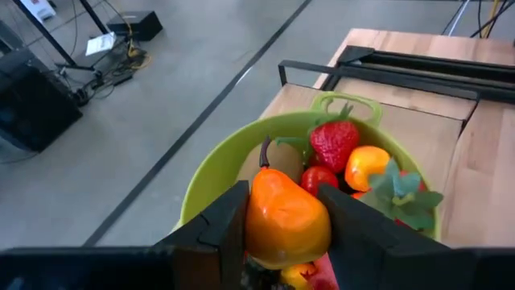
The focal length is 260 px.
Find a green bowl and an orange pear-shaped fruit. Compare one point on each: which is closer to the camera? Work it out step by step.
Green bowl: at (211, 179), depth ≈ 19.7 cm
Orange pear-shaped fruit: at (284, 221), depth ≈ 8.4 cm
Compare the depths: 8.4 < 19.7
Closer to the camera: orange pear-shaped fruit
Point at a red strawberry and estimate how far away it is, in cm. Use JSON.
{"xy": [333, 143], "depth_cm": 17.8}
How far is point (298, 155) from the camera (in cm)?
19.2
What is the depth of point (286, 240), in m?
0.08
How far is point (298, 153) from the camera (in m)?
0.19
